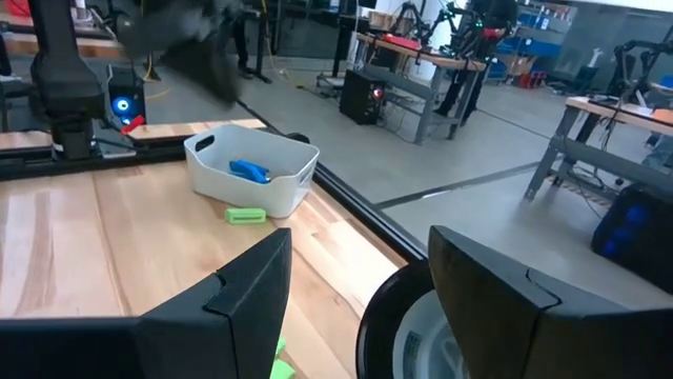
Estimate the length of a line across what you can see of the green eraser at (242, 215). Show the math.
Actual span ~ 5.8 cm
Opposite edges: (225, 215), (265, 215)
Apparent span = 265 - 225 = 40 px
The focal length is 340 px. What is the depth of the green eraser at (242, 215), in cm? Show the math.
Depth = focal length * actual span / apparent span = 340 * 5.8 / 40 = 49.3 cm
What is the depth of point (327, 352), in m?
0.350
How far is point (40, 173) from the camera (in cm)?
51.9
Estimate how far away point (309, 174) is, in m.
0.578
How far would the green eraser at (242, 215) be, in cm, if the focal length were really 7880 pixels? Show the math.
Depth = focal length * actual span / apparent span = 7880 * 5.8 / 40 = 1142.6 cm
